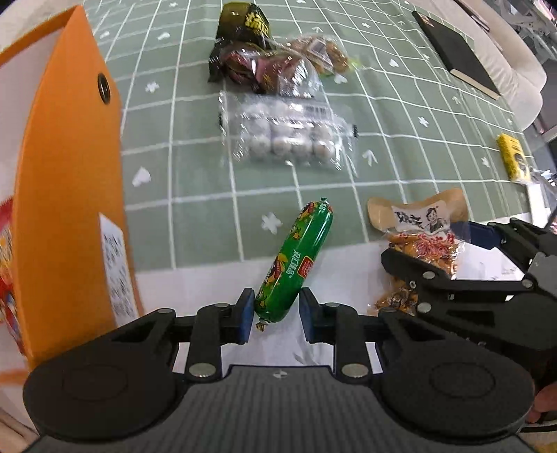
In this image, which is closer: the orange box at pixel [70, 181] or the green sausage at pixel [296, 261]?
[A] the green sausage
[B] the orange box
[B] the orange box
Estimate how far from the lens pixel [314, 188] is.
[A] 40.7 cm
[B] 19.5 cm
[B] 19.5 cm
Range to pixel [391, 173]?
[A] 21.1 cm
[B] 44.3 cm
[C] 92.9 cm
[A] 21.1 cm
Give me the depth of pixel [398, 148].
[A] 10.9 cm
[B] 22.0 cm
[B] 22.0 cm
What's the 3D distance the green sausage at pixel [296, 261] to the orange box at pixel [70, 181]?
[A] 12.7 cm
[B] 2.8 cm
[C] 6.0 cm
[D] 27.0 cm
[A] 12.7 cm
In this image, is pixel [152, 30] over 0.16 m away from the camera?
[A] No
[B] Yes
[B] Yes
